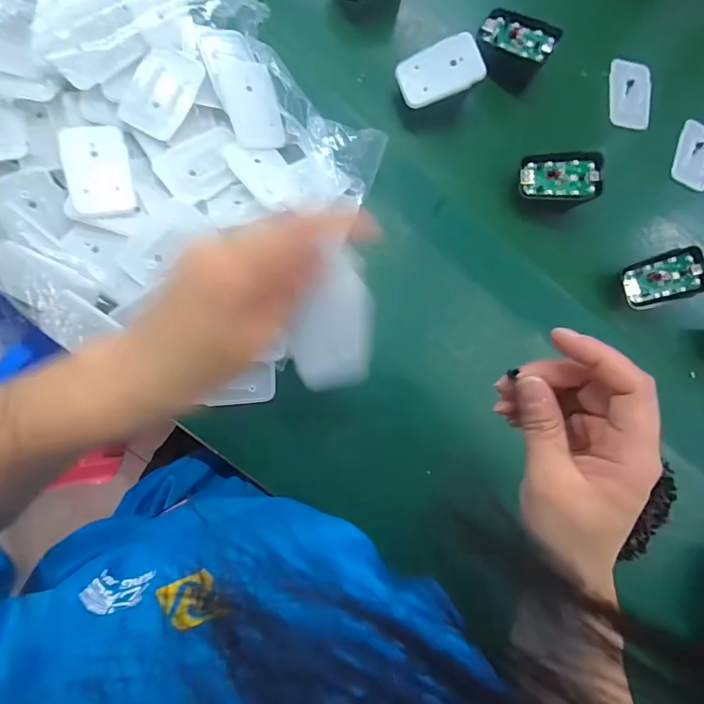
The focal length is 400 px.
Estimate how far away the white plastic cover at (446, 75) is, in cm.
34.5
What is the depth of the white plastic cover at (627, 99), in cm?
40.8
